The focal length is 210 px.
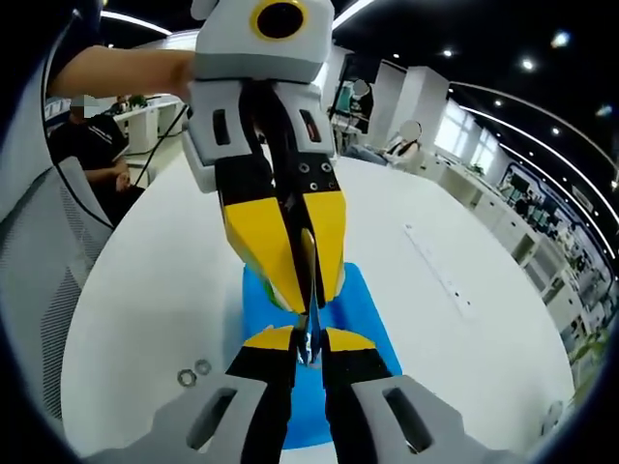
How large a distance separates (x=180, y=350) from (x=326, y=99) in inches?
180.58

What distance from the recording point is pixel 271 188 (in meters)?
0.081

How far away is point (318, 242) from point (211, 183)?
52mm

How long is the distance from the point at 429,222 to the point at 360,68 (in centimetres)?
171.0

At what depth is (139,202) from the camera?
29.2cm

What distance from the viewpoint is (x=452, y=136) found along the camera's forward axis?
3939 mm

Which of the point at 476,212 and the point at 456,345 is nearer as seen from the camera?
the point at 456,345

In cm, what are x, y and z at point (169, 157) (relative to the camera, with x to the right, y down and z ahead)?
(-199.6, -112.9, 222.2)

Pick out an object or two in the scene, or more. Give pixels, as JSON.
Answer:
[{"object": "tweezers", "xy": [309, 334]}]

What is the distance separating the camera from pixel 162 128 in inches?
104.29

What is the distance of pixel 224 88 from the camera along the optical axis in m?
0.082

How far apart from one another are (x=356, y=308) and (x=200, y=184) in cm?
18.8

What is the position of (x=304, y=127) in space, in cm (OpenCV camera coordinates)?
(-0.4, -5.8, 9.7)

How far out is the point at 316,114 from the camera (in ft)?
0.341

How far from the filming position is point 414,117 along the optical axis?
3194 mm

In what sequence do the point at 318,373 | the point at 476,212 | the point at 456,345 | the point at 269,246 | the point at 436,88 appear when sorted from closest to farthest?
the point at 269,246 < the point at 318,373 < the point at 456,345 < the point at 476,212 < the point at 436,88

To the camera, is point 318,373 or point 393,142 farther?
point 393,142

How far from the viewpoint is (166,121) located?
2621 millimetres
